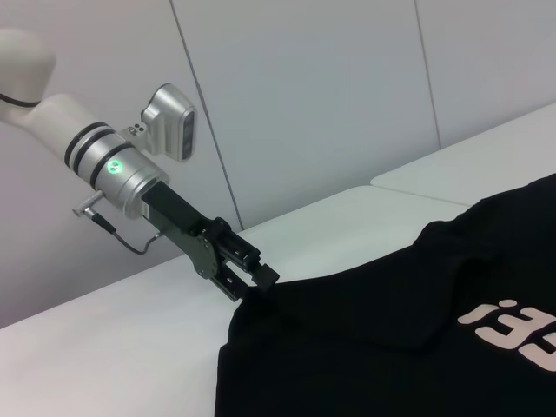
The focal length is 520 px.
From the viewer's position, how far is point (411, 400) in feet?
1.175

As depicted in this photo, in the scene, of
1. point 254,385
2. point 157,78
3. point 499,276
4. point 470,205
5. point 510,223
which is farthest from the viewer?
point 157,78

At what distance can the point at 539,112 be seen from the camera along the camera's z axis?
3.296 feet

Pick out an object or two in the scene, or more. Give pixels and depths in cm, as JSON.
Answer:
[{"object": "white panelled wall", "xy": [304, 78], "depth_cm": 87.4}]

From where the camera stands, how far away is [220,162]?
2.816ft

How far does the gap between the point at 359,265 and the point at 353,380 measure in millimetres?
210

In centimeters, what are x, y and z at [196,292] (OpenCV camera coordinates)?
(-10.5, 10.1, 64.3)

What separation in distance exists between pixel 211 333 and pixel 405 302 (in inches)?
7.74

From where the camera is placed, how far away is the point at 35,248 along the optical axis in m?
0.791

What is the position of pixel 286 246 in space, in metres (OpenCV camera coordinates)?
(0.004, 0.049, 0.707)

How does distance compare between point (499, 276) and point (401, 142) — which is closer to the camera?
point (499, 276)

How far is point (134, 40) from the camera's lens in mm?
780

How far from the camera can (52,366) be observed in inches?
22.11

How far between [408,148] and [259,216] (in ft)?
1.000

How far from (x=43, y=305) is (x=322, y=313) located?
1.683ft

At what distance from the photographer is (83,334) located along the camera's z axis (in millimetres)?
616

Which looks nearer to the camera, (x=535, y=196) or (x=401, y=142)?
(x=535, y=196)

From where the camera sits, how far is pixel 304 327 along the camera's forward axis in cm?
48.1
